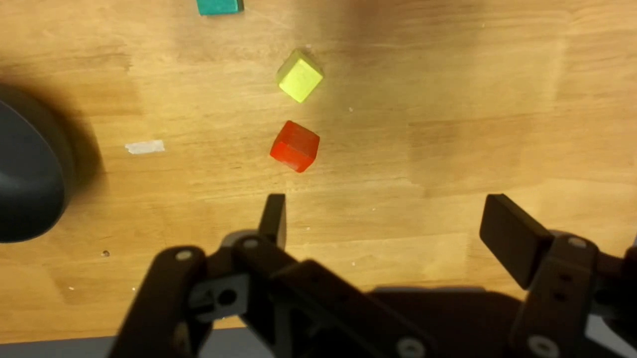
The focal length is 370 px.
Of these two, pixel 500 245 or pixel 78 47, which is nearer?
pixel 500 245

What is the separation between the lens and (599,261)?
11.2 cm

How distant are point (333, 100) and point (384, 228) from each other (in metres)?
0.168

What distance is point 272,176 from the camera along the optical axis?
15.98 inches

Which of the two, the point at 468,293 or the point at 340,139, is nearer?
the point at 468,293

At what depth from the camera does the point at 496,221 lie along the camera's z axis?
0.489 ft

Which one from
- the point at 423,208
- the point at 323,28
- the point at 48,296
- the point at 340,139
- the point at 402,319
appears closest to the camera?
the point at 402,319

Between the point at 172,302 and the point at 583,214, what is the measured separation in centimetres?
48.4

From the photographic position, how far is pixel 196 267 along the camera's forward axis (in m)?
0.102

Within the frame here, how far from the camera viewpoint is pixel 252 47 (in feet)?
1.136

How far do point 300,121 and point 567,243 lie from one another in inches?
11.49

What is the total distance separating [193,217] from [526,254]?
1.232 ft

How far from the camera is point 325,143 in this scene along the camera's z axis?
388 mm

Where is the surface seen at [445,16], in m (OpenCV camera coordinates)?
(0.114, -0.150, 0.334)

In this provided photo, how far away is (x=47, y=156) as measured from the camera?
39.1 cm

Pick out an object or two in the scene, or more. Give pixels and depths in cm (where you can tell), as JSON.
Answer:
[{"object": "bowl", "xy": [30, 167], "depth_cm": 39.7}, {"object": "green block", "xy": [221, 5]}, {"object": "yellow block", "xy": [299, 77], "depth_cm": 32.7}, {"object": "orange block", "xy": [294, 146], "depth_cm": 34.0}]

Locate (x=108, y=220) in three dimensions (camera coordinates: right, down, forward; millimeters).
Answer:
(-251, 47, 434)

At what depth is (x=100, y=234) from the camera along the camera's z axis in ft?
1.457
